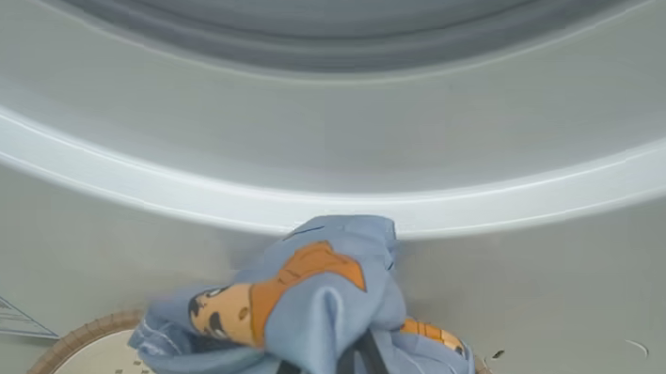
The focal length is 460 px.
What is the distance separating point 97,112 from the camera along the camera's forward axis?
203 mm

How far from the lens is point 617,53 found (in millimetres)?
162

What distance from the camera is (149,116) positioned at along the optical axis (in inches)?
8.02

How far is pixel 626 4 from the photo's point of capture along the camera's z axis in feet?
0.505

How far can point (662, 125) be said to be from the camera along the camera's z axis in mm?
177

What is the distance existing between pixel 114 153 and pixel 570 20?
0.188 m

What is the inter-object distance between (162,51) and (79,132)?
0.058 metres

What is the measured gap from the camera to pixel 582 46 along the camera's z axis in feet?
0.538

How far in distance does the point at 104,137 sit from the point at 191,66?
0.057 meters

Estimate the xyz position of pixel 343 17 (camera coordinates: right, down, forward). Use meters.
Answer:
(0.004, -0.058, 0.172)

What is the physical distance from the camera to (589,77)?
168 millimetres

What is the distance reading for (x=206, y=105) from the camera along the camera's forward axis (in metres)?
0.198

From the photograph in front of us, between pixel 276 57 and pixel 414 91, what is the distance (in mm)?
54

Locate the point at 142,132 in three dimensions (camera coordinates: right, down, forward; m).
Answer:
(-0.084, -0.024, 0.208)

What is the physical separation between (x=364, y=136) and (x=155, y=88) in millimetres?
88

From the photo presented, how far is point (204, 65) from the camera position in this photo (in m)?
0.189

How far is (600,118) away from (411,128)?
2.73 inches

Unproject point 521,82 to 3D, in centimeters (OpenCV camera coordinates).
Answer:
(6.8, -3.7, 17.5)
